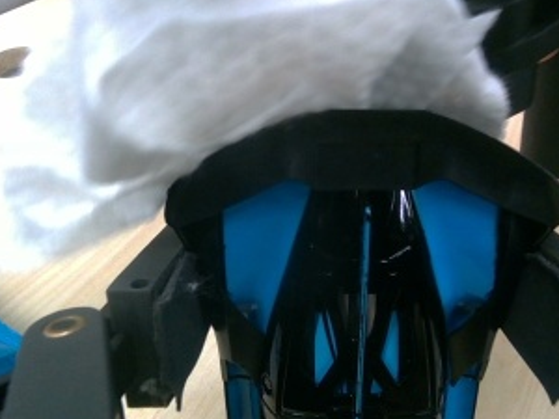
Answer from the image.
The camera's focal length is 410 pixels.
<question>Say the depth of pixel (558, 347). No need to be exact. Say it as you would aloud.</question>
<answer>seven centimetres</answer>
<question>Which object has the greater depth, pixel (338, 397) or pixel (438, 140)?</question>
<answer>pixel (338, 397)</answer>
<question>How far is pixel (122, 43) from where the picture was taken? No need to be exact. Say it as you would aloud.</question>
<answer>seven centimetres</answer>
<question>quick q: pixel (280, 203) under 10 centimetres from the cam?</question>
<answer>yes</answer>
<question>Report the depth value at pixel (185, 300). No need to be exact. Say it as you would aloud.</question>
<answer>eight centimetres</answer>
